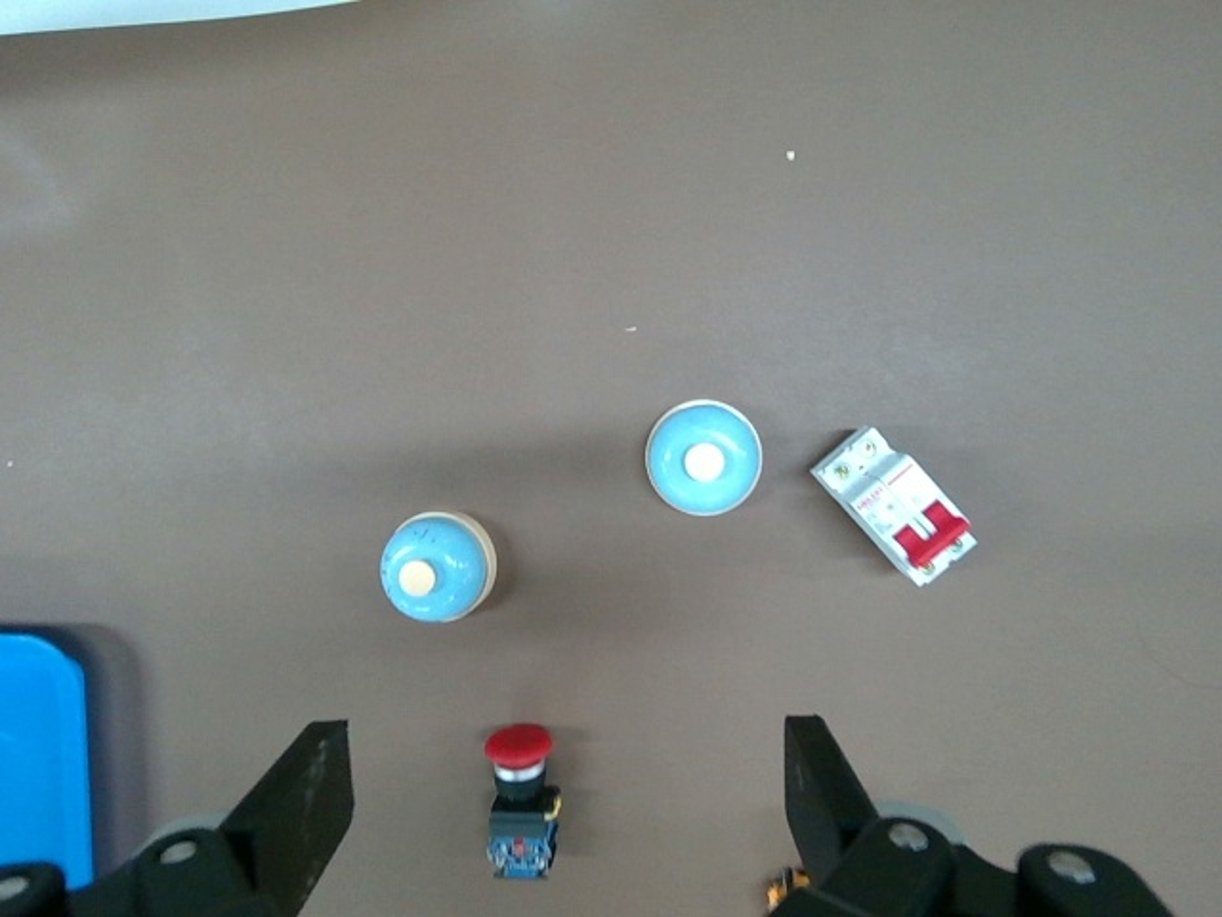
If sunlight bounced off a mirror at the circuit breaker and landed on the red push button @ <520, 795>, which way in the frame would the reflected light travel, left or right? left
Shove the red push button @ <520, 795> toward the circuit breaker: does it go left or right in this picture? right
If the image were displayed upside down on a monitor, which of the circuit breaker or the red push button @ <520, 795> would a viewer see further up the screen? the red push button
